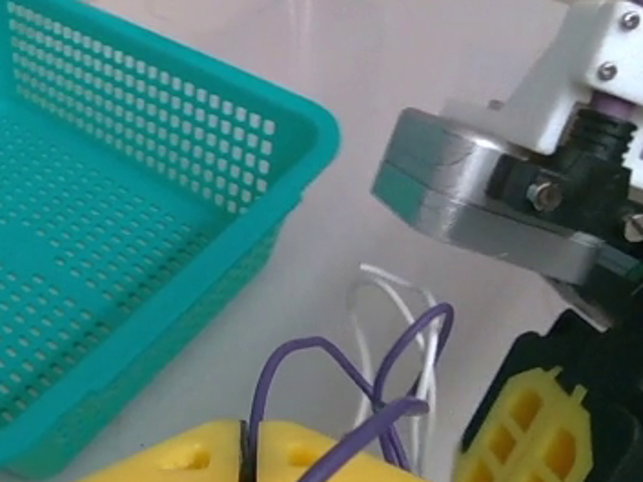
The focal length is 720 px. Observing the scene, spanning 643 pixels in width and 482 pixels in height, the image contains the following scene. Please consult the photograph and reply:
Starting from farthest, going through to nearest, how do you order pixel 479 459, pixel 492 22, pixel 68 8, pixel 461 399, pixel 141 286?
pixel 492 22, pixel 68 8, pixel 141 286, pixel 461 399, pixel 479 459

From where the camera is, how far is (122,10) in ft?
2.165

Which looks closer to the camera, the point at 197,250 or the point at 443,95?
the point at 197,250

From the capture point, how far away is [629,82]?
0.131 m

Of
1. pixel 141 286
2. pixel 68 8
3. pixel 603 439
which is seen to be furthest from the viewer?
pixel 68 8

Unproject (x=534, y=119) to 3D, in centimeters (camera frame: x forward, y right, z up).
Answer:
(13.6, 3.9, 2.3)

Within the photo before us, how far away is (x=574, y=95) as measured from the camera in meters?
0.134

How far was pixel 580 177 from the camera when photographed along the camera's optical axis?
0.137m

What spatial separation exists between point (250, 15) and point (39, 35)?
0.732ft

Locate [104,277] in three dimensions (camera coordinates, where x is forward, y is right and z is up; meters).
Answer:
(0.442, -0.137, -0.023)

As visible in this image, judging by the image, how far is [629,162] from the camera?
14.0 cm

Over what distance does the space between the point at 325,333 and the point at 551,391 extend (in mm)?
250

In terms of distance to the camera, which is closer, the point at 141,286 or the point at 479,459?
the point at 479,459

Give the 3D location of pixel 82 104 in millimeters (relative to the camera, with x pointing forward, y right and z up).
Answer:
(500, -173, 99)

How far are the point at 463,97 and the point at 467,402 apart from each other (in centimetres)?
27.4

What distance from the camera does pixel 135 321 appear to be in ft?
0.982

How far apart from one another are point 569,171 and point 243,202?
331 mm

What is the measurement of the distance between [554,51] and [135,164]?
0.399 meters

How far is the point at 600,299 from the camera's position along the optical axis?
0.594 ft

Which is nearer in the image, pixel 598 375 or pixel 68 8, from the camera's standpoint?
pixel 598 375

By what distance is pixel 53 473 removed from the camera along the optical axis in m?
0.354

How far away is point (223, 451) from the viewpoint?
0.272 ft

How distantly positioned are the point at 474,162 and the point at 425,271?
0.326m
